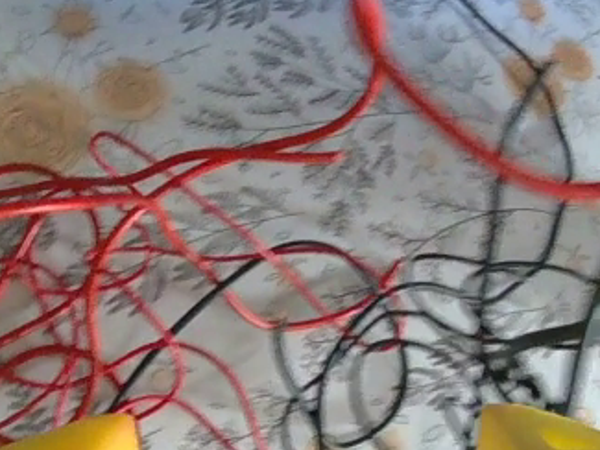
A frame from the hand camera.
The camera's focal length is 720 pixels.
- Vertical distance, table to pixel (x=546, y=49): 0.0 inches.
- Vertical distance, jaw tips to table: 6.3 inches.
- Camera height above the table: 9.9 inches.
